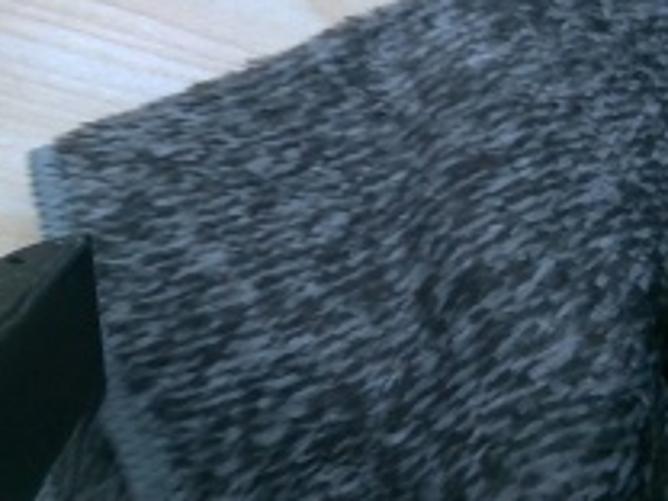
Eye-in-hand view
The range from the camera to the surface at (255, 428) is 9.5 centimetres.
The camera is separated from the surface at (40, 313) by 7.5 centimetres.
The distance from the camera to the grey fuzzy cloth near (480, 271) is 9.9 centimetres.
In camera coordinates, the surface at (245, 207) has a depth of 10.7 centimetres.
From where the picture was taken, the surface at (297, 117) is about 11.8 centimetres away.
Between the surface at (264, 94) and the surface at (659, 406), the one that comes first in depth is the surface at (659, 406).
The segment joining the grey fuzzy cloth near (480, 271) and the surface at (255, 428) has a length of 3.8 centimetres.
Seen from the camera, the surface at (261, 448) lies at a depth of 9.4 centimetres.
